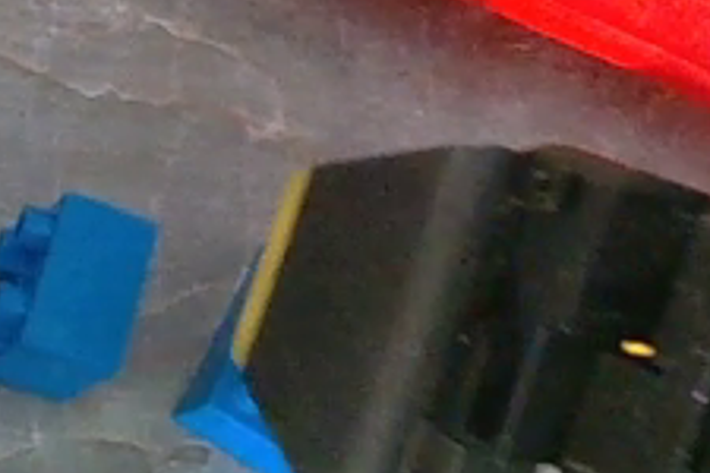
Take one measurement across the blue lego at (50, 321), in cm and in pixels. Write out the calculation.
Real size ≈ 3.9 cm
Endpoints: (28, 389), (91, 201)
Apparent size = √((91 - 28)² + (389 - 201)²) = 198 px
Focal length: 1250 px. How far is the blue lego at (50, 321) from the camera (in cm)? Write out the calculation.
Depth = focal length × real size / apparent size = 1250 × 3.9 / 198 = 24.6 cm
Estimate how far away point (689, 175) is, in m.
0.383
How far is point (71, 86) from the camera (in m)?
0.278
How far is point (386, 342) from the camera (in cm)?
17.5
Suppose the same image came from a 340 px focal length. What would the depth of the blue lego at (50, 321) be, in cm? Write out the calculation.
Depth = focal length × real size / apparent size = 340 × 3.9 / 198 = 6.7 cm
